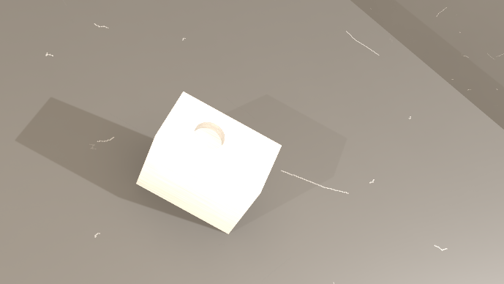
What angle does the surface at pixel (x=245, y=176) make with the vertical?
90°
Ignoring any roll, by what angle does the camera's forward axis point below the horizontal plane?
53°
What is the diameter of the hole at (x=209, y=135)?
0.017 m
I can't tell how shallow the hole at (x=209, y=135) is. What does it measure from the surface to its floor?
0.006 m
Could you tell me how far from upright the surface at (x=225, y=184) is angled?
0°
